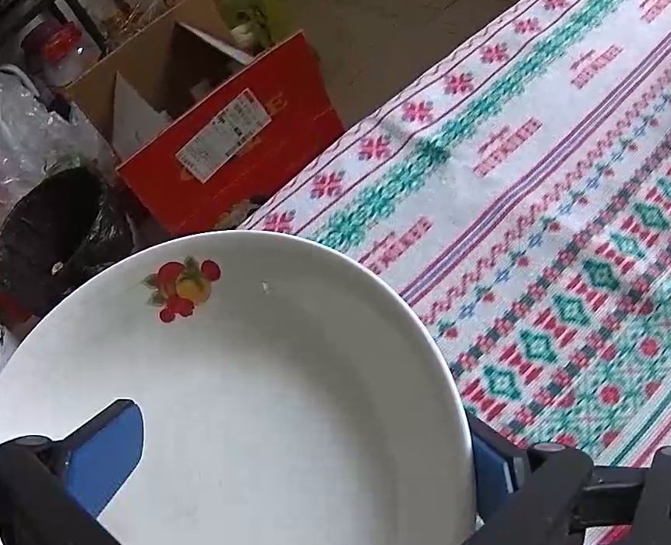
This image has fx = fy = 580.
Q1. farther from camera: pixel (x=70, y=37) or the patterned tablecloth at pixel (x=662, y=228)?
A: the patterned tablecloth at pixel (x=662, y=228) B: pixel (x=70, y=37)
A1. B: pixel (x=70, y=37)

Q2. farther from camera: pixel (x=319, y=234) or pixel (x=173, y=505)?
A: pixel (x=319, y=234) B: pixel (x=173, y=505)
A2. A: pixel (x=319, y=234)

Q3. farther from camera: pixel (x=372, y=147) or pixel (x=152, y=267)?
A: pixel (x=152, y=267) B: pixel (x=372, y=147)
A3. B: pixel (x=372, y=147)

Q4. farther from camera: pixel (x=624, y=129) or pixel (x=497, y=421)?
A: pixel (x=497, y=421) B: pixel (x=624, y=129)
A4. B: pixel (x=624, y=129)

Q5. what's the real distance pixel (x=319, y=234) to the patterned tablecloth at pixel (x=662, y=228)
A: 21.8 cm B: 9.4 cm C: 14.3 cm D: 6.2 cm
A5. C: 14.3 cm

